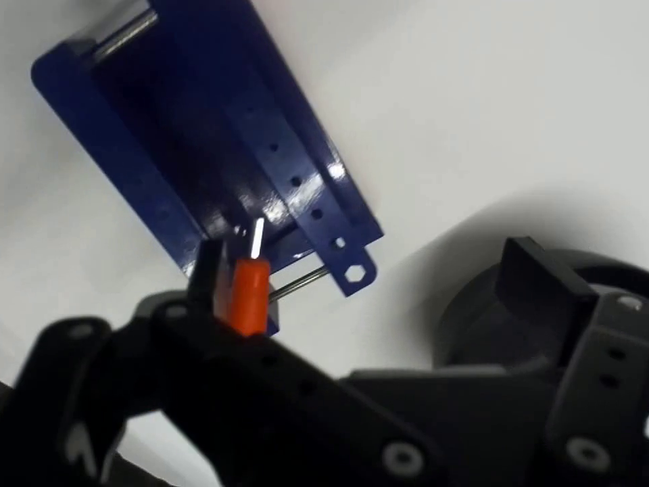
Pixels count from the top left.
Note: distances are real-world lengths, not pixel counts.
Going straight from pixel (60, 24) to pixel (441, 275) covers 29.4 centimetres.
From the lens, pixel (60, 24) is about 25.8 centimetres away.
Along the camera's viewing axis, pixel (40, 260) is 30.7 centimetres out.
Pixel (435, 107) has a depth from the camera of 32.3 centimetres.
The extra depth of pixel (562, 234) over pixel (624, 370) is 28.3 centimetres.
